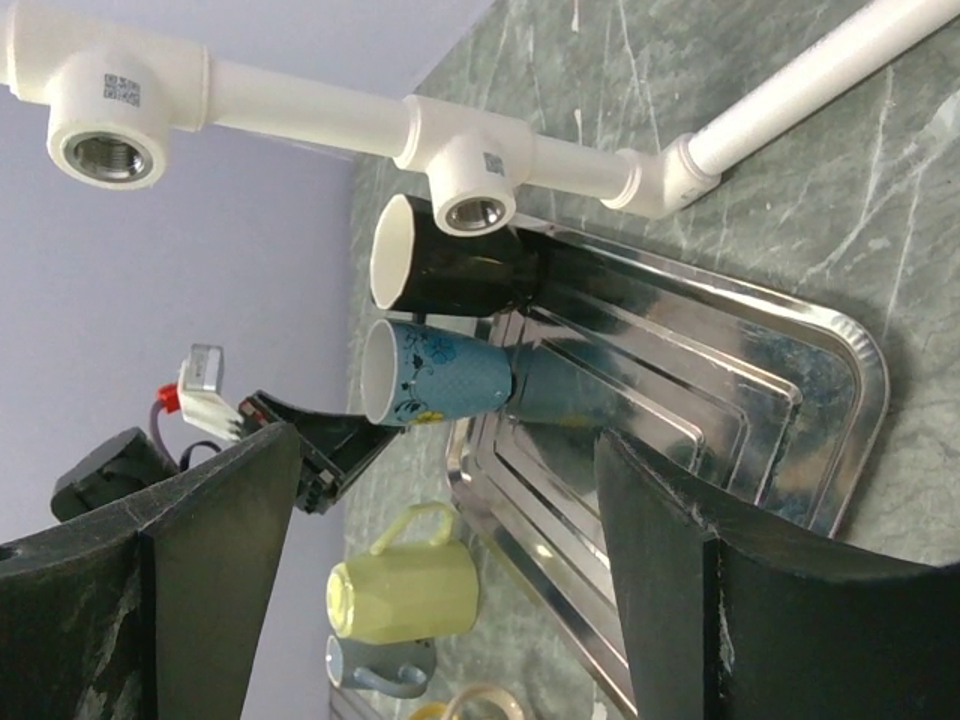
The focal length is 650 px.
Prompt: Is the yellow mug at (401, 588) inside a full-height crop that spans from the image's left edge to the gripper?
a: no b: yes
Response: b

Prompt: If the yellow mug at (401, 588) were reflected across the gripper in the camera view, which side of the gripper would it end up on, right or left?
a: right b: left
Response: a

Prompt: Which half of the picture (left or right) would you mask so that the part of the metal tray at (669, 353) disappears?
a: left b: right
Response: b

